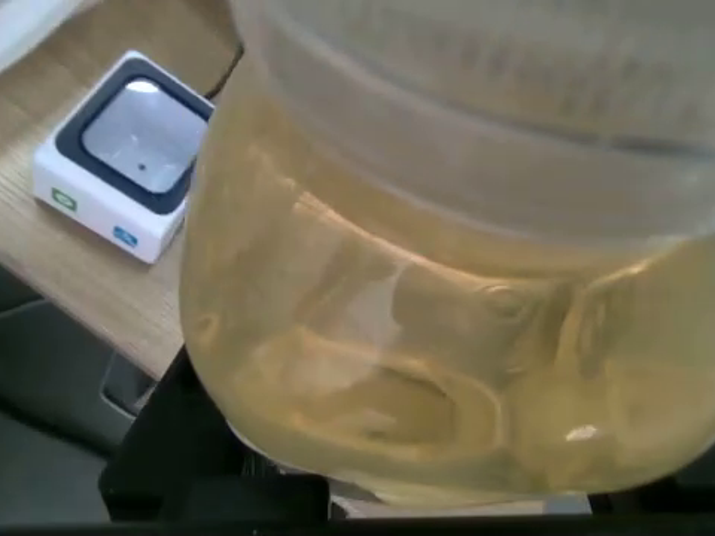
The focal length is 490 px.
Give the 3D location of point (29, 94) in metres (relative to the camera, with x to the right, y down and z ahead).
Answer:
(-0.251, -0.133, 0.370)

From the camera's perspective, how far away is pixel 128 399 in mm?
956

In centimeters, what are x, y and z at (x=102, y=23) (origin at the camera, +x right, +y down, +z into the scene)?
(-21.8, -21.0, 41.3)

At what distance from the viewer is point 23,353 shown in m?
0.900

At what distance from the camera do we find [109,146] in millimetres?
330

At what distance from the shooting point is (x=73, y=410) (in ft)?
3.000

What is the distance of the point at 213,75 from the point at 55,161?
0.181 metres

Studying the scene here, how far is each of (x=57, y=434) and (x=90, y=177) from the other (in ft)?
2.552

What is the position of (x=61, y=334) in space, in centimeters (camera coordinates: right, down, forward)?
(-56.8, 12.7, 93.3)

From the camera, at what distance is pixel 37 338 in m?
0.915

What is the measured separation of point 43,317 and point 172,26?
72.4 cm

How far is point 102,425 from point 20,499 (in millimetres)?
167

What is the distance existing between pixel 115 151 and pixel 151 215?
0.163 ft

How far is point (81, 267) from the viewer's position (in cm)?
35.7

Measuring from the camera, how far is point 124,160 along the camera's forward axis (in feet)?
1.091

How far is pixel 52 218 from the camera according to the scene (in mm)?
356

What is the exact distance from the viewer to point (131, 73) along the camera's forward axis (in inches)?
13.46

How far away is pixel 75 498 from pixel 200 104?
0.852 meters
